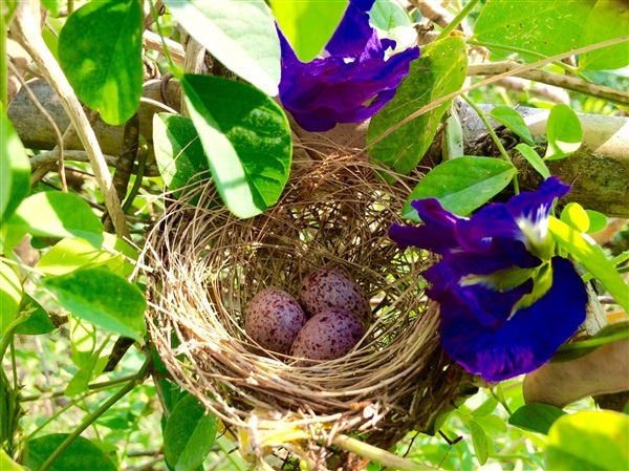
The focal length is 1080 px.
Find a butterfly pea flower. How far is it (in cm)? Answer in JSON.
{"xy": [498, 281], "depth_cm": 23.1}
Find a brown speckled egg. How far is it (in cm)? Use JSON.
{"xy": [328, 336], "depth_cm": 29.9}
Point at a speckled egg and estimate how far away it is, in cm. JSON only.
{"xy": [332, 294], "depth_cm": 31.3}
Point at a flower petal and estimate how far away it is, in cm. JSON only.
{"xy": [516, 329], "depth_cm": 22.4}
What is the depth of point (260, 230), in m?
0.310
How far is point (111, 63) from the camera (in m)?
0.226
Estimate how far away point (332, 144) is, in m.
0.294
